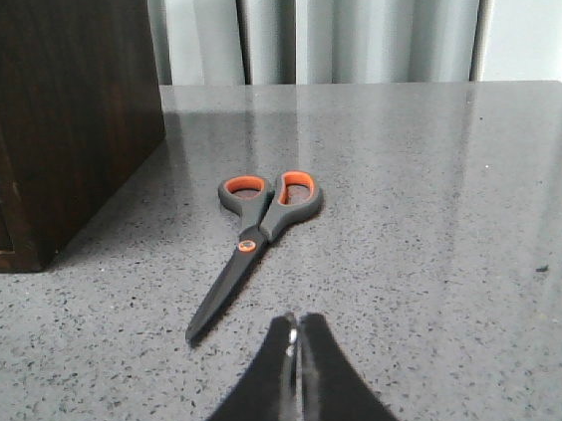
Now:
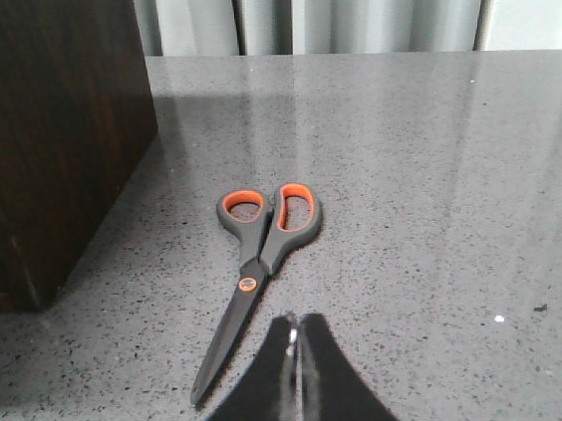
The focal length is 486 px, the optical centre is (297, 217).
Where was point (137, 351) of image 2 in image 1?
[132, 301]
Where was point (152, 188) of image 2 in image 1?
[156, 178]
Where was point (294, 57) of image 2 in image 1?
[297, 86]
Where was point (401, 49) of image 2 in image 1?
[399, 80]
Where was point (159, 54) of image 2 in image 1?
[169, 83]
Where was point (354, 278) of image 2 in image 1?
[353, 246]
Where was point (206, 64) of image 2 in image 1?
[213, 90]
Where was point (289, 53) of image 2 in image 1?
[292, 83]
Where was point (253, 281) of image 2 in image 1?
[252, 243]
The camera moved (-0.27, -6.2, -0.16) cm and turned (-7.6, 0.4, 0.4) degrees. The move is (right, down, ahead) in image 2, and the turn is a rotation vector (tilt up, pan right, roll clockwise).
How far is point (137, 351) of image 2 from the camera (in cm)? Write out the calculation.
Match in image 1: (132, 301)
Lens distortion: small
Corrected for the turn = (132, 301) rotated by (7.6, -0.4, -0.4) degrees = (131, 237)
Disparity in y = 237 - 351 = -114 px
Pixels from centre = 237 - 217 = 20 px
Depth = (focal length · move down - pixels from centre · move ahead) / disparity = (486 · (-6.2) - 20 · (-0.16)) / (-114) = (-3013.2 - (-3.2)) / (-114) = -3010 / (-114) = 26.4 cm
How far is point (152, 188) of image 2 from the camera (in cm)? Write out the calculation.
Match in image 1: (156, 178)
Lens distortion: small
Corrected for the turn = (156, 178) rotated by (7.6, -0.4, -0.4) degrees = (149, 113)
Disparity in y = 113 - 188 = -75 px
Pixels from centre = 113 - 217 = -104 px
Depth = (focal length · move down - pixels from centre · move ahead) / disparity = (486 · (-6.2) - (-104) · (-0.16)) / (-75) = (-3013.2 - 16.64) / (-75) = -3029.84 / (-75) = 40.4 cm
